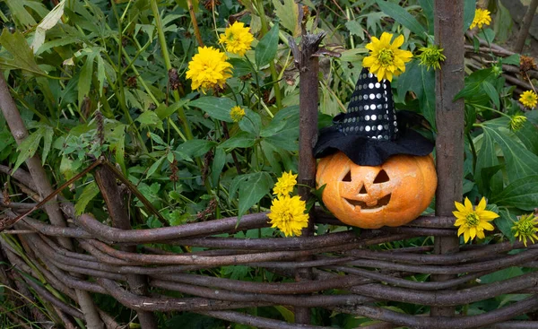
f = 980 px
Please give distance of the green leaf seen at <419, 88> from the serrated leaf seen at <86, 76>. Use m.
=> ~0.598 m
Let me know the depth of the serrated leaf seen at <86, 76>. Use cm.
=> ~175.3 cm
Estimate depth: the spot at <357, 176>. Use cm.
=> ~150.1 cm
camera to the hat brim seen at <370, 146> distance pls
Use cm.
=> ~151.4 cm
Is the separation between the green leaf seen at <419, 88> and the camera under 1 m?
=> no
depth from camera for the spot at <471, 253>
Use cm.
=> ~161.8 cm
